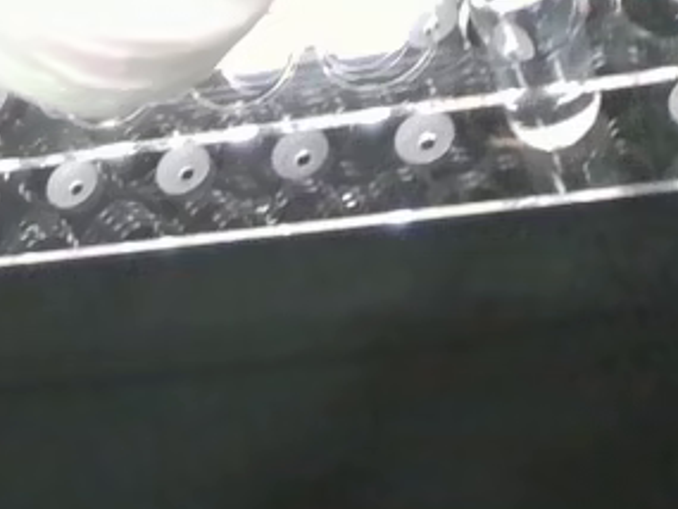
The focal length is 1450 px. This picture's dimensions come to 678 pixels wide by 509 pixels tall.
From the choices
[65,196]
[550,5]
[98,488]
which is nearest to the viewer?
[550,5]

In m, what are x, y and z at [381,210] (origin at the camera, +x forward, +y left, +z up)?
(0.263, -0.008, 0.008)

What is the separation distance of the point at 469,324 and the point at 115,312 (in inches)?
2.69

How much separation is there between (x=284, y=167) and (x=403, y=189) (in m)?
0.024

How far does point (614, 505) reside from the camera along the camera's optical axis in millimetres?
225

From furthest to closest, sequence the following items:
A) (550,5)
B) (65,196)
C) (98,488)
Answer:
1. (65,196)
2. (98,488)
3. (550,5)

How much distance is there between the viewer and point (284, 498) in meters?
0.243

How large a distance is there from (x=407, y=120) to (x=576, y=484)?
7.7 centimetres

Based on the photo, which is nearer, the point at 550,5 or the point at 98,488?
the point at 550,5

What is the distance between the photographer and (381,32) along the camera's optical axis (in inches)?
10.33

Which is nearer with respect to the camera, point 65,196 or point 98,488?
point 98,488

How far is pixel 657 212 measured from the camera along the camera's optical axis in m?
0.246

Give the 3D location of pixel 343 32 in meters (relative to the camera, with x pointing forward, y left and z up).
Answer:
(0.263, -0.001, 0.040)

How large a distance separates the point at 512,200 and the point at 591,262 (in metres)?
0.019

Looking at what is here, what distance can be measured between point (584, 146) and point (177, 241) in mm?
77

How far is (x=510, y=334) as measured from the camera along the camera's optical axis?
244mm

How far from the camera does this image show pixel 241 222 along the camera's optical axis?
0.270 meters

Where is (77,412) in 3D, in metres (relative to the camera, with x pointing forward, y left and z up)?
(0.263, 0.048, -0.029)

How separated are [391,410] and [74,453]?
0.059 metres

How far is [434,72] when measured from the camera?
0.835 feet

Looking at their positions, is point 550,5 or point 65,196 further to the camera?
point 65,196

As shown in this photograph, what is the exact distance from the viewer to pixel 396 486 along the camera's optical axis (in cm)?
23.8

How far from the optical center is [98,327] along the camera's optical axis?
0.270 meters
